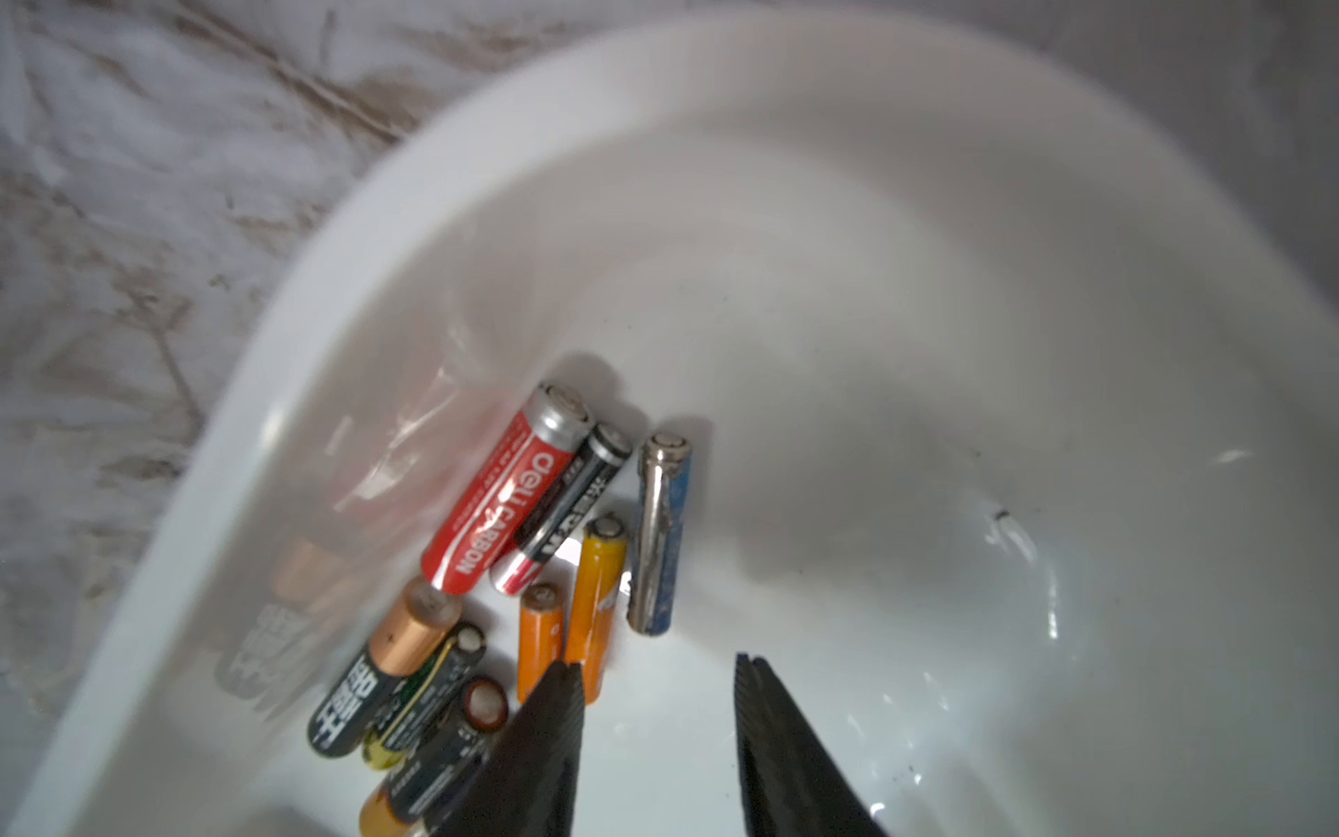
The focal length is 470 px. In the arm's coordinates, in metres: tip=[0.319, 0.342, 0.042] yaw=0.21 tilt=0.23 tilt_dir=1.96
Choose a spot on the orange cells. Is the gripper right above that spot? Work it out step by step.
Orange cells: at (598, 601)
Going straight down, the gripper lands at: (665, 629)
Offset right in the image ~ -0.015 m
Offset up in the image ~ 0.006 m
Image right, in the arm's axes = (cos(yaw), sin(yaw)) = (cos(0.21), sin(0.21)) = (0.978, 0.208)
Image up, in the arm's axes = (-sin(yaw), cos(yaw)) = (-0.208, 0.978)
Move = offset right * image right + offset up * image up = -0.015 * (0.978, 0.208) + 0.006 * (-0.208, 0.978) = (-0.016, 0.003) m
New position = tip + move = (0.319, 0.342) + (-0.016, 0.003) = (0.303, 0.345) m
Length of the move = sqrt((-0.016)**2 + 0.003**2) = 0.016 m
Lined up (within 0.02 m)? 0.016 < 0.02, so yes
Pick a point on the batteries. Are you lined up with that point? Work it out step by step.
Batteries: at (543, 606)
Going straight down, the gripper lands at: (665, 629)
Offset right in the image ~ -0.029 m
Offset up in the image ~ 0.005 m
Image right, in the arm's axes = (cos(yaw), sin(yaw)) = (cos(0.21), sin(0.21)) = (0.978, 0.208)
Image up, in the arm's axes = (-sin(yaw), cos(yaw)) = (-0.208, 0.978)
Move = offset right * image right + offset up * image up = -0.029 * (0.978, 0.208) + 0.005 * (-0.208, 0.978) = (-0.029, -0.001) m
New position = tip + move = (0.319, 0.342) + (-0.029, -0.001) = (0.290, 0.341) m
Length of the move = sqrt((-0.029)**2 + (-0.001)**2) = 0.029 m
Lined up (within 0.02 m)? 0.029 >= 0.02, so no
